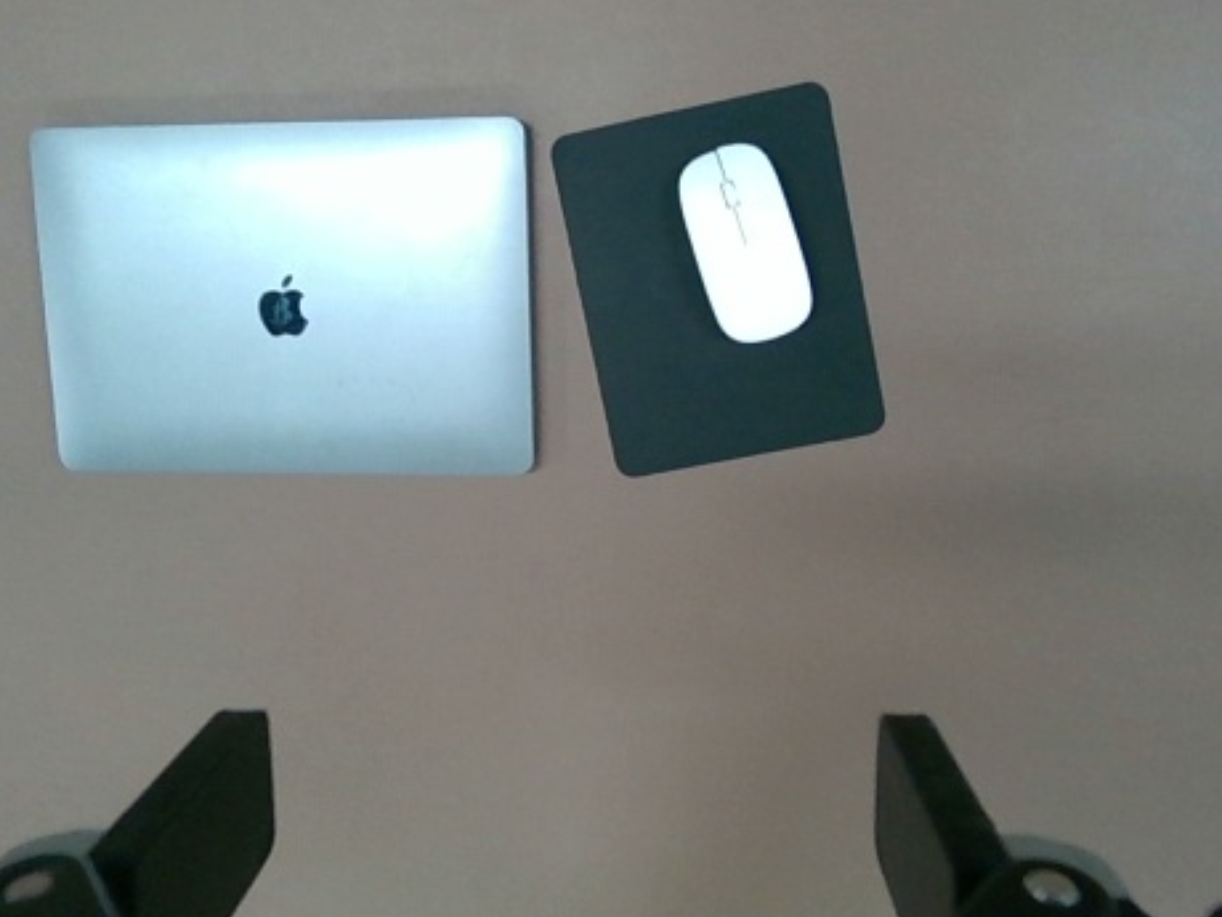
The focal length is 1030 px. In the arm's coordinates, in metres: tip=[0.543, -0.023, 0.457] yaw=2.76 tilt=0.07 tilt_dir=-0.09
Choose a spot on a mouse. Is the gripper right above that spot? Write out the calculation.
Mouse: at (739, 221)
Where the gripper would land: (675, 397)
Error right in the picture ≈ 0.040 m
Error up in the picture ≈ 0.102 m
Picture right, in the arm's axes = (cos(yaw), sin(yaw)) = (cos(2.76), sin(2.76)) = (-0.928, 0.372)
Picture up, in the arm's axes = (-sin(yaw), cos(yaw)) = (-0.372, -0.928)
Move = error right · picture right + error up · picture up = 0.040 · (-0.928, 0.372) + 0.102 · (-0.372, -0.928) = (-0.075, -0.080) m
New position = tip + move = (0.543, -0.023) + (-0.075, -0.080) = (0.468, -0.103) m
Length of the move = √((-0.075)² + (-0.080)²) = 0.110 m
Lined up (within 0.02 m)? 0.110 ≥ 0.02, so no
